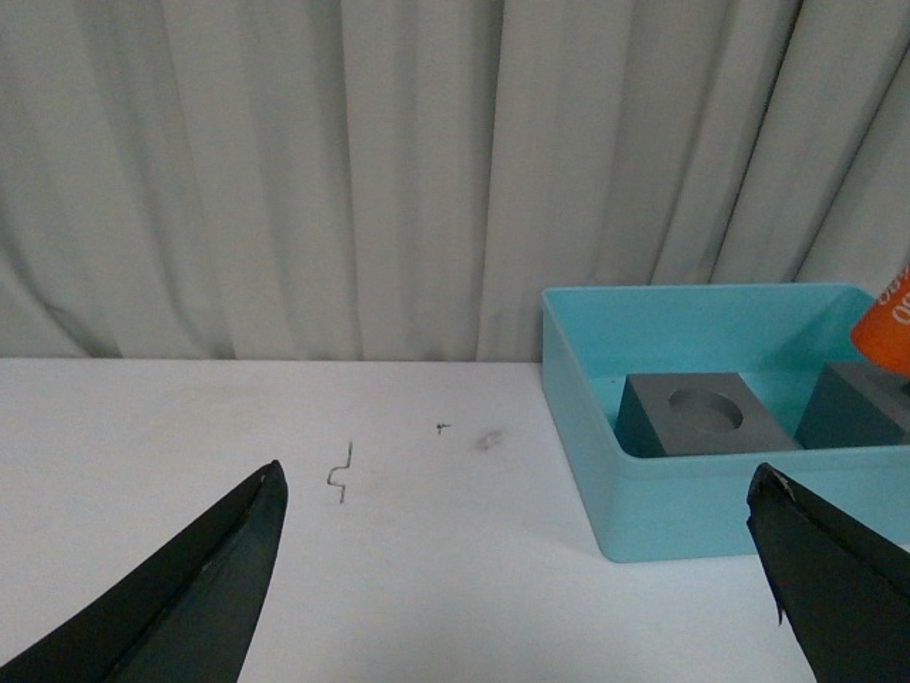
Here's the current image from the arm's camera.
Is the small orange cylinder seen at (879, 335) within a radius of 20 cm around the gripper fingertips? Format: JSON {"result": false}
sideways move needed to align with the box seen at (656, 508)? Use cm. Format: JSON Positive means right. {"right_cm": 11.9}
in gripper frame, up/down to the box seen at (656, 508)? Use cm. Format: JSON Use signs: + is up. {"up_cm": -19.6}
